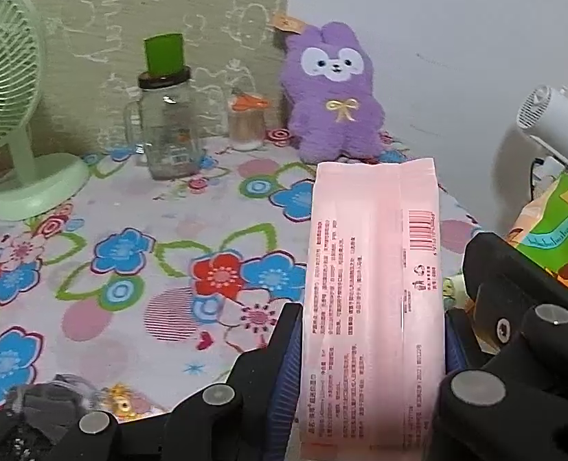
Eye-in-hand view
The surface at 185,250 and the surface at 544,309: which of them is farther from the lens?
1) the surface at 185,250
2) the surface at 544,309
Answer: 1
Based on this photo, what's the distance between the surface at 386,382 and the surface at 185,250?
1) 711 millimeters
2) 175 millimeters
3) 353 millimeters
Answer: 3
Estimate how far from the lens the surface at 407,212 is.
1) 496 millimeters
2) 118 millimeters
3) 242 millimeters
Answer: 2
what is distance of the surface at 146,20 to the camera
1) 562 millimeters
2) 976 millimeters
Answer: 1
What's the depth to the surface at 469,60?
1) 1143 millimeters
2) 666 millimeters
Answer: 2
Can you tell if the surface at 321,18 is more than 420 millimeters away from the camera?
1) No
2) Yes
Answer: 2
